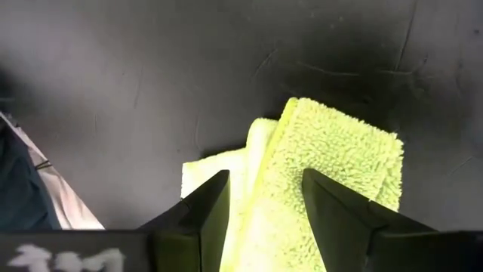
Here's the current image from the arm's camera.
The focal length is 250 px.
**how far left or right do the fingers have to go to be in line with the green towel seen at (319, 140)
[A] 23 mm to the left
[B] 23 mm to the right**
B

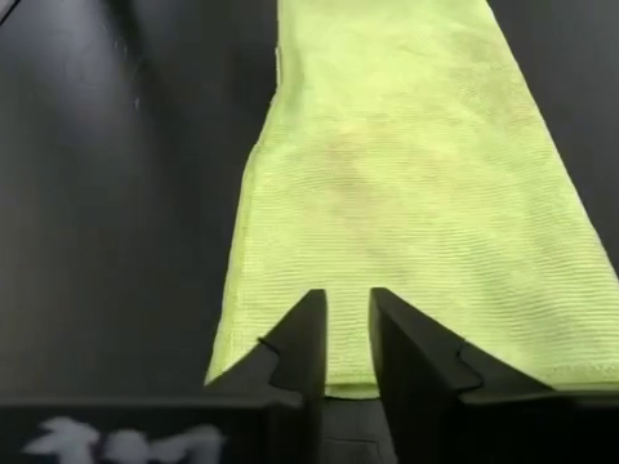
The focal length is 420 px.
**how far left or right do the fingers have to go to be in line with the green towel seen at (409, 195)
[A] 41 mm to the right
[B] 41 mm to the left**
A

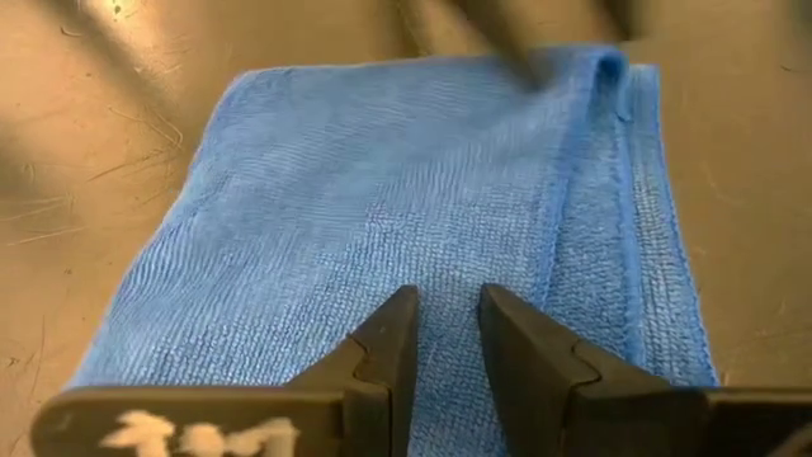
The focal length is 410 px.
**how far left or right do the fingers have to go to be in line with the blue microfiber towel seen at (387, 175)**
17 mm to the left

